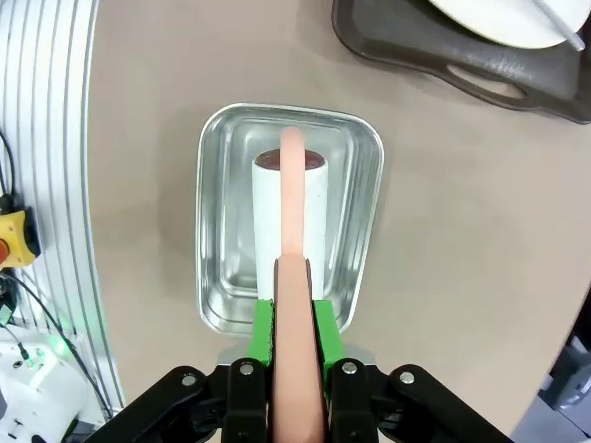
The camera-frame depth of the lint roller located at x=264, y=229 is 0.191 meters.
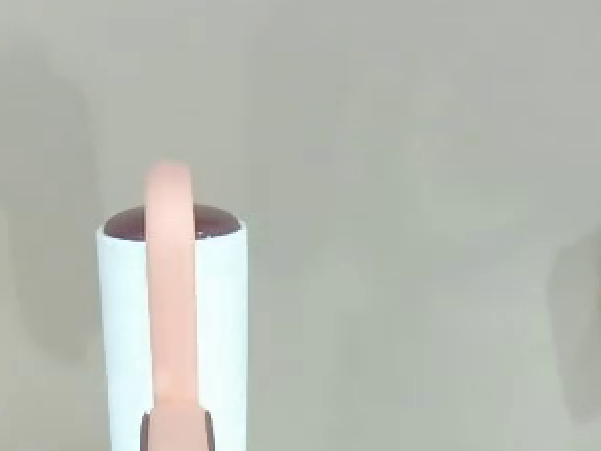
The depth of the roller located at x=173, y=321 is 0.158 meters.
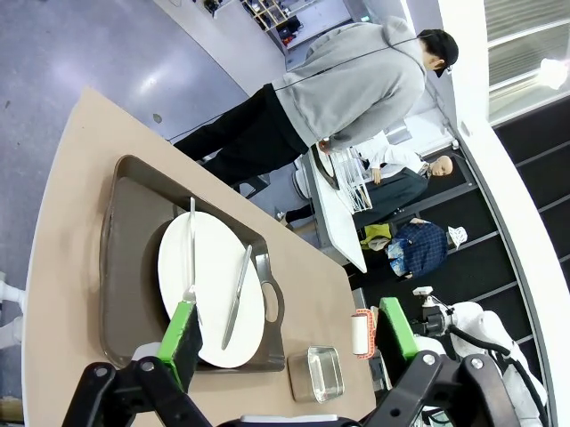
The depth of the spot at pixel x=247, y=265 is 0.599 meters.
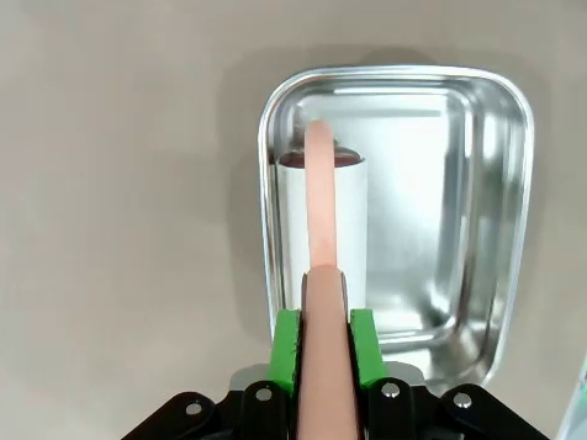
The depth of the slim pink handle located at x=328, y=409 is 0.102 meters.
